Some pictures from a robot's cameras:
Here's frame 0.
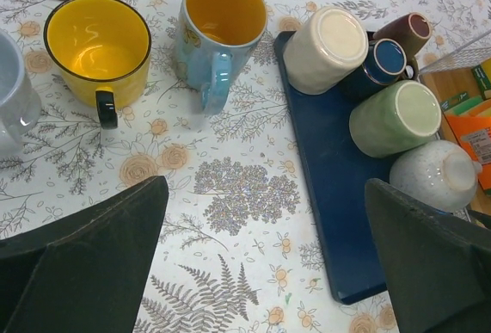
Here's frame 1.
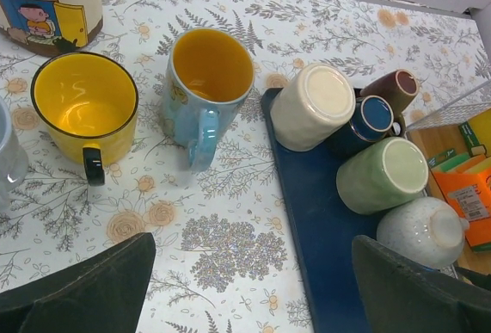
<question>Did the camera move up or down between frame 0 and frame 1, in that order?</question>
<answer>up</answer>
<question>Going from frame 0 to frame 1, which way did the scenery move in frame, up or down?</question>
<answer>down</answer>
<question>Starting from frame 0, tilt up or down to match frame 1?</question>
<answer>up</answer>
